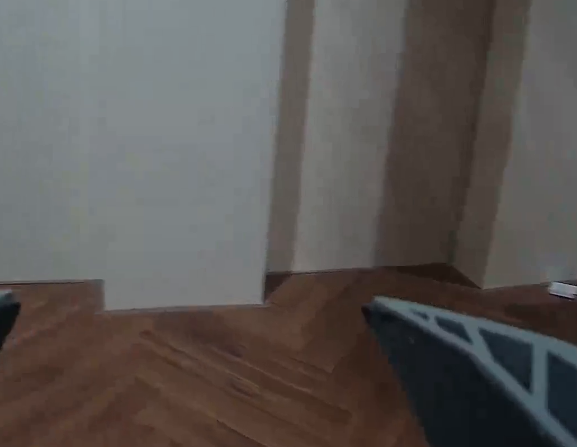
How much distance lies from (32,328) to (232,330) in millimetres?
567

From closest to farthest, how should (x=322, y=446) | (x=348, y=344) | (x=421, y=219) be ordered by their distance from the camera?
(x=322, y=446) → (x=348, y=344) → (x=421, y=219)

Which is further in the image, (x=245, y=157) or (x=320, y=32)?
(x=320, y=32)

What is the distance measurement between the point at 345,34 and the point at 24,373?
1355 mm

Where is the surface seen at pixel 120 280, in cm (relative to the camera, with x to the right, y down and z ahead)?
(-48.8, 18.0, 159.2)

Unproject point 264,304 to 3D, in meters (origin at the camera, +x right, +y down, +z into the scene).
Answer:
(-0.068, 0.259, 1.752)

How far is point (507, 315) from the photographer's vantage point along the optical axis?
1829 mm

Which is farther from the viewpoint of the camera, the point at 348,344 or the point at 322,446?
the point at 348,344

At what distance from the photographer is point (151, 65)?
1.383m

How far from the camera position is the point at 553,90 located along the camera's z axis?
1.805 metres

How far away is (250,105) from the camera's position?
1510 mm

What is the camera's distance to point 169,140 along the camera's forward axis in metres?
1.477

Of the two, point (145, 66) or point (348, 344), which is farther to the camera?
point (348, 344)

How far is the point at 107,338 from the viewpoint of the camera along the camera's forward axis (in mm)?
1473

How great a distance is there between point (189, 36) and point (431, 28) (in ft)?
2.814

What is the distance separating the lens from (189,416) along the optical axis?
1.253 metres

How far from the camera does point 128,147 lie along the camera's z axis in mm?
1449

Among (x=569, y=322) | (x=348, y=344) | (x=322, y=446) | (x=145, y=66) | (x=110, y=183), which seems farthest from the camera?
(x=569, y=322)

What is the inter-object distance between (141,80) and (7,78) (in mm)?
432

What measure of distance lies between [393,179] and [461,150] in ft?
0.897

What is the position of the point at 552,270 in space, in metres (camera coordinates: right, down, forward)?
(0.970, 0.179, 2.089)

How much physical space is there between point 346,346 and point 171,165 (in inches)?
27.48

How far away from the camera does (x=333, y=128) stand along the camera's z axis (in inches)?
71.68
